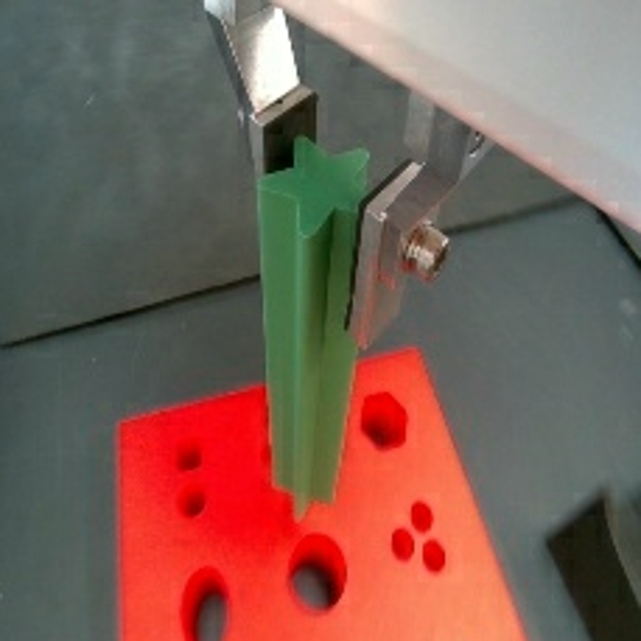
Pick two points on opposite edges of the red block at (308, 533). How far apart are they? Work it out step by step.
True size ~ 23.2 cm
Edge pixels: (121, 533), (485, 533)
Size in pixels = 485 - 121 = 364 px
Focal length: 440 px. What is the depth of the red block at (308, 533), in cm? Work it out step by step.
Depth = focal length * true size / size in pixels = 440 * 23.2 / 364 = 28.0 cm
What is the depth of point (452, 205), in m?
0.467
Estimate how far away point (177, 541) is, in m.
0.273
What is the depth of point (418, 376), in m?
0.333
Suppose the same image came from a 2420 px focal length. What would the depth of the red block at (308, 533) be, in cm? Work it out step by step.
Depth = focal length * true size / size in pixels = 2420 * 23.2 / 364 = 154.2 cm
